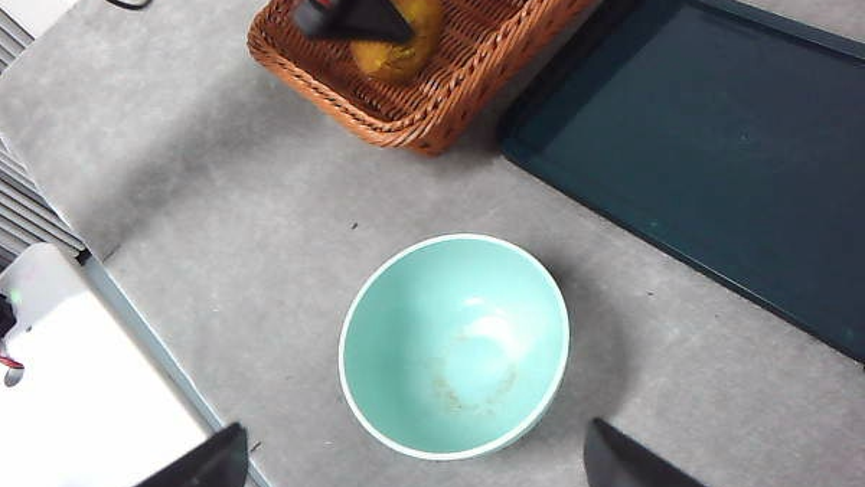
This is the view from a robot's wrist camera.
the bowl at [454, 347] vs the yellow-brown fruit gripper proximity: the bowl
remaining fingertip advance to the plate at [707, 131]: 28.1 cm
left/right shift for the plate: right 16.9 cm
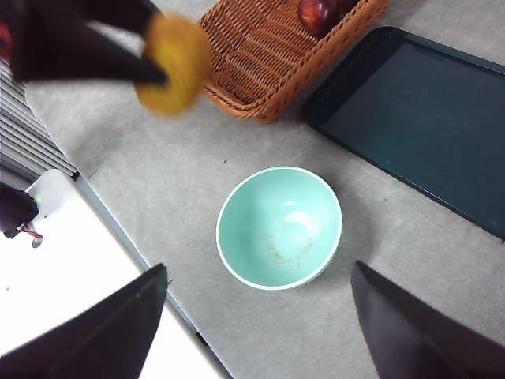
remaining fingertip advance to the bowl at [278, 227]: 23.5 cm
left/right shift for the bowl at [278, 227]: right 2.0 cm
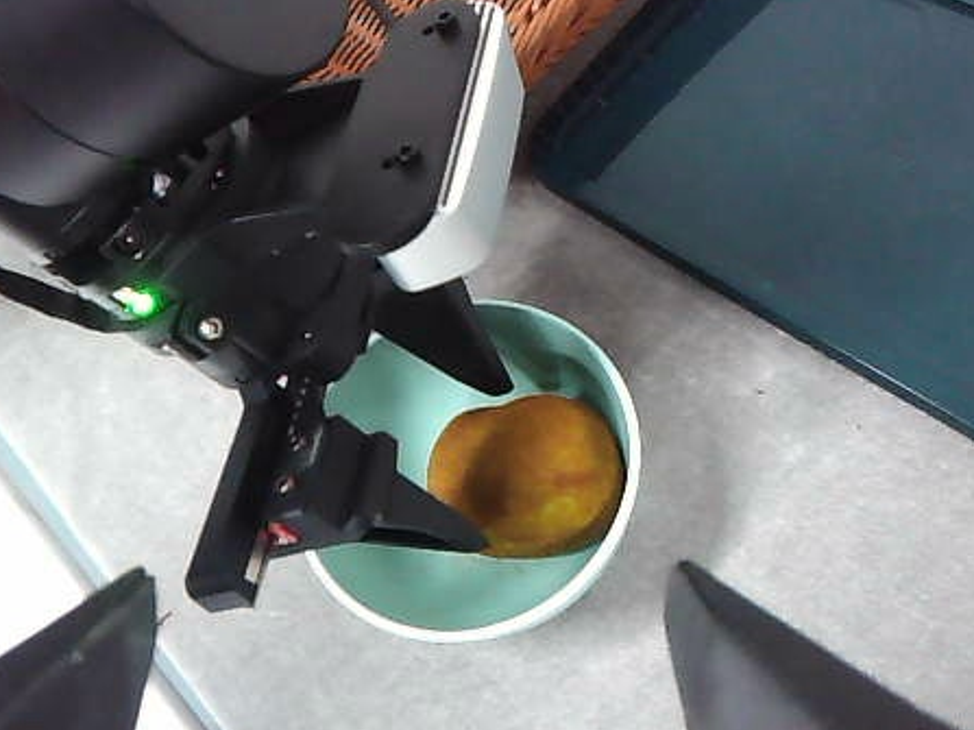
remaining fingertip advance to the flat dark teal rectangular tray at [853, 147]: 28.1 cm
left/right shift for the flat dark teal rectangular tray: right 17.1 cm
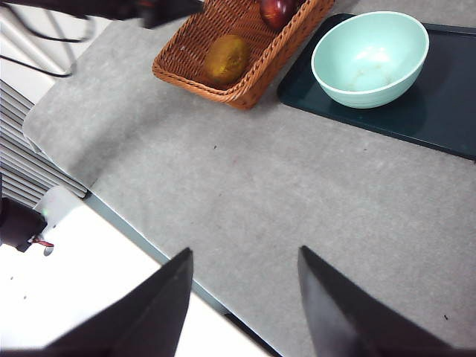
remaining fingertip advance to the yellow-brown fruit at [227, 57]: 38.5 cm
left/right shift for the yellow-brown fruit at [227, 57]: left 2.3 cm
